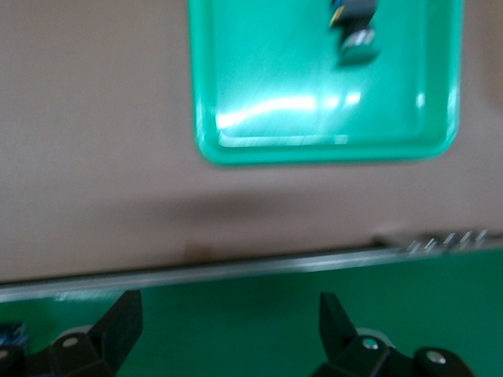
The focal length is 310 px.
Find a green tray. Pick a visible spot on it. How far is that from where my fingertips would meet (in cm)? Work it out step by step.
Where the fingertips would meet: pixel (233, 300), depth: about 16.4 cm
Green tray: pixel (277, 100), depth: about 31.2 cm
Ahead = object depth - fingertip depth = 31.2 - 16.4 = 14.8 cm
Right of the fingertips: about 3.5 cm
Down from the fingertips: about -15.2 cm
Total distance = sqrt(ahead^2 + right^2 + down^2) = sqrt(14.8^2 + 3.5^2 + (-15.2)^2) = 21.5 cm
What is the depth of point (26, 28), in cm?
30.4
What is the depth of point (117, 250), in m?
0.328
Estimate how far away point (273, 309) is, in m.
0.260
